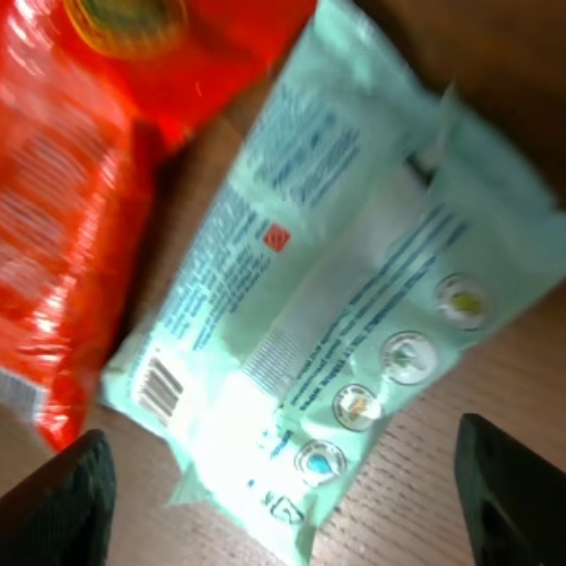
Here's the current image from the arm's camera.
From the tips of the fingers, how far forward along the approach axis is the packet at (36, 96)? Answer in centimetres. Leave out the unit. 5.8
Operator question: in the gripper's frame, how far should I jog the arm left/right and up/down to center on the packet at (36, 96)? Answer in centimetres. 5.7 to the left, 6.1 up
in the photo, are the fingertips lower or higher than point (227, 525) higher
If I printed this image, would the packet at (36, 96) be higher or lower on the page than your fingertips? higher
